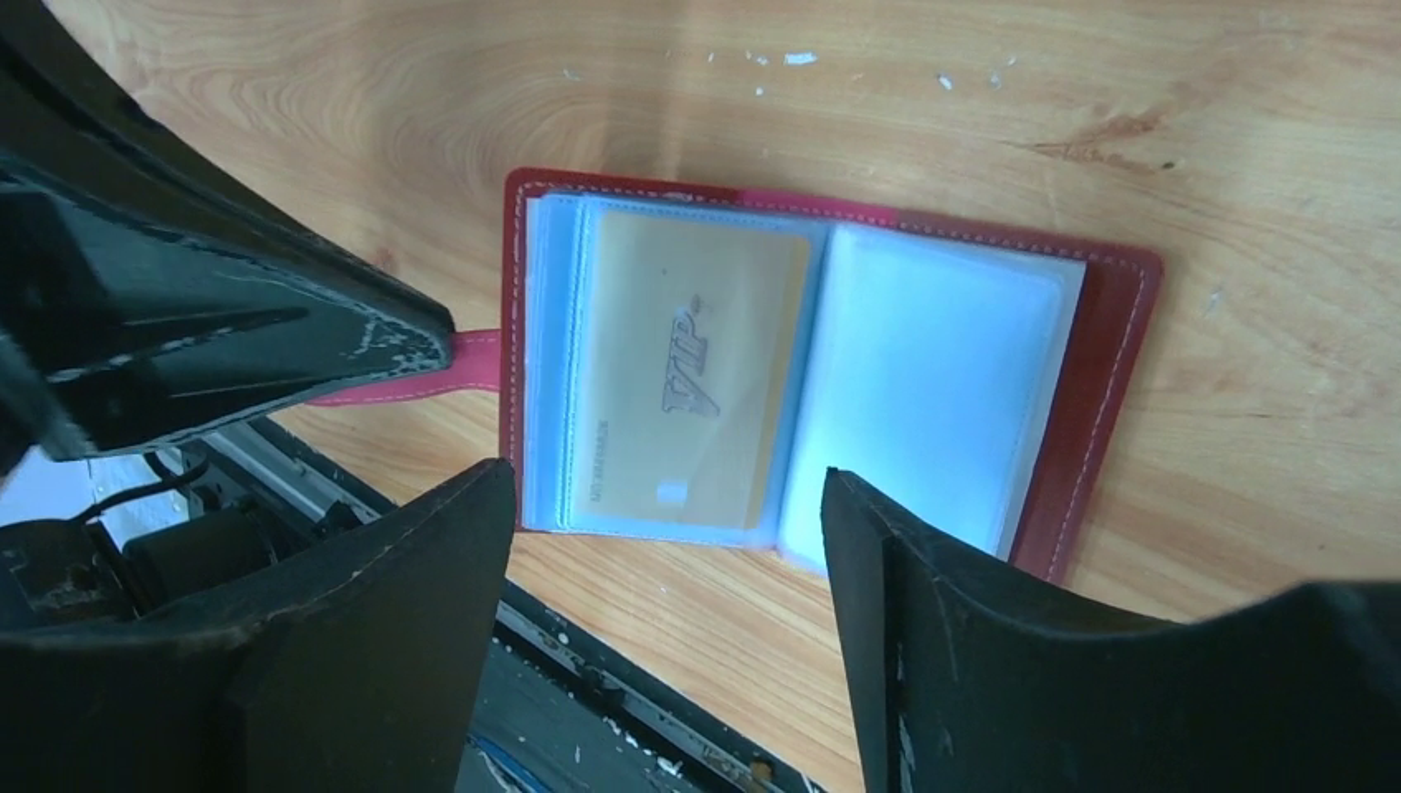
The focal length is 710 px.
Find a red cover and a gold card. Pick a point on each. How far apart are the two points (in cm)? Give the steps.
Red cover: at (1116, 293), depth ~ 15.1 cm
Gold card: at (693, 301), depth ~ 18.0 cm
Gap in the image plane ~ 9.1 cm
Depth gap = 18.0 - 15.1 = 2.9 cm
Distance = sqrt(gap in the image plane**2 + depth gap**2) = sqrt(9.1**2 + 2.9**2) = 9.6 cm
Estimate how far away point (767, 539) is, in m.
0.21
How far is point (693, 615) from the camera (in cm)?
24.4
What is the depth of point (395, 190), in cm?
28.3
